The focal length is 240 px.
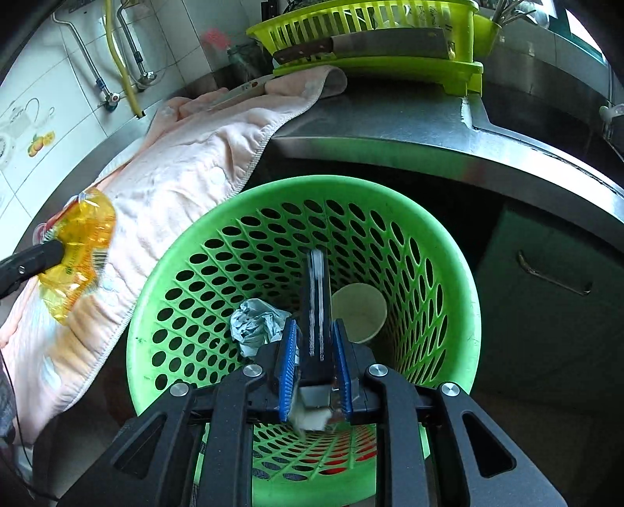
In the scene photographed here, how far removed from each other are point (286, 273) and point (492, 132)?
0.302 metres

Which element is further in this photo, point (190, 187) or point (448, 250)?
point (190, 187)

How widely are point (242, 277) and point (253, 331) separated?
0.218 ft

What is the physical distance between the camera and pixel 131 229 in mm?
201

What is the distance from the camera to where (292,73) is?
0.319 m

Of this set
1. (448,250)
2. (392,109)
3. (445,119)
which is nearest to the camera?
(448,250)

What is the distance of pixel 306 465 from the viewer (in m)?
0.122

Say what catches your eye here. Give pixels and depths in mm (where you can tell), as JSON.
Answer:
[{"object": "paper cup", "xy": [359, 312], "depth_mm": 263}, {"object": "basket", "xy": [351, 187], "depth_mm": 204}, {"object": "black box", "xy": [316, 288], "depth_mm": 137}, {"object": "bag", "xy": [78, 249]}]

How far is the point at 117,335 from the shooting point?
0.182m

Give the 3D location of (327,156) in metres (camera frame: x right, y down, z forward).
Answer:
(0.017, -0.114, 0.235)

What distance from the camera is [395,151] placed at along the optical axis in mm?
192

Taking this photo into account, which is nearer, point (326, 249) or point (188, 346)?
point (188, 346)

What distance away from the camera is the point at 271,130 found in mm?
249

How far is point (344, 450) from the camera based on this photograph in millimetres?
140

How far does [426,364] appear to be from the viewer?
5.78 inches

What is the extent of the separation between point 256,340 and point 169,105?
72.5 centimetres

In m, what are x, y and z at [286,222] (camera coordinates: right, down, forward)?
(-0.027, -0.046, 0.253)

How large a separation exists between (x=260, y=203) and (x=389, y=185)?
13.3 cm
